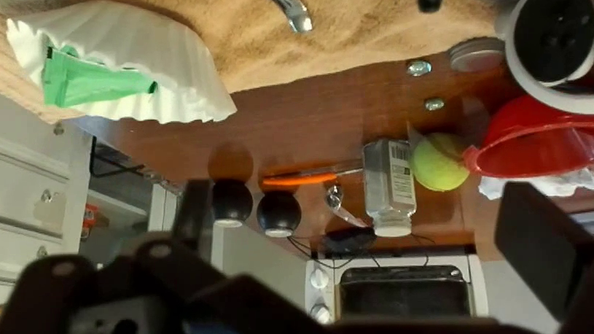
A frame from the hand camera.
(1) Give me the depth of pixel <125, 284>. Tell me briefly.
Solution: About 4.3 inches.
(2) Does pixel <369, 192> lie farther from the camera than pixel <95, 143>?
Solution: no
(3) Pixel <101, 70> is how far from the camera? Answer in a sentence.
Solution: It's roughly 14.8 inches from the lens.
